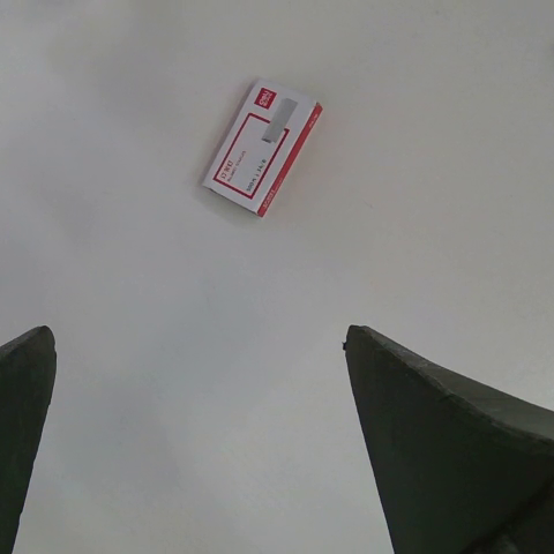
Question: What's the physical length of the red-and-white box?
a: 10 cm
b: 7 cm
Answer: b

